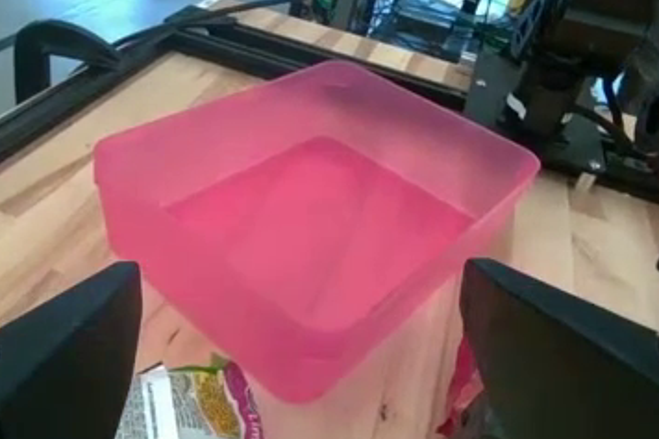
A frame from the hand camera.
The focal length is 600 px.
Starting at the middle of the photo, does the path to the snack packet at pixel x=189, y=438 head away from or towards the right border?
Away from
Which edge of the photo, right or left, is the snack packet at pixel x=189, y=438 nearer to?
Left
